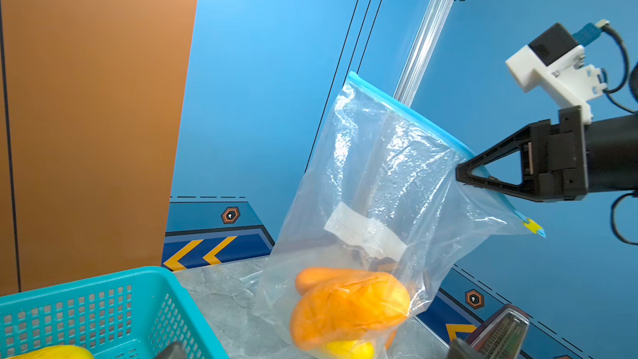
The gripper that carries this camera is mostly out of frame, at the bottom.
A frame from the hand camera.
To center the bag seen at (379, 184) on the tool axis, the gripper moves 0.073 m right and 0.039 m down.
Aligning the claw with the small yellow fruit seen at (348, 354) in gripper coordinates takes 0.042 m right and 0.262 m down.
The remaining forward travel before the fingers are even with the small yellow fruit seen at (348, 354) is 0.186 m.
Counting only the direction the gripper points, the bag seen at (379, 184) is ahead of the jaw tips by 0.237 m.
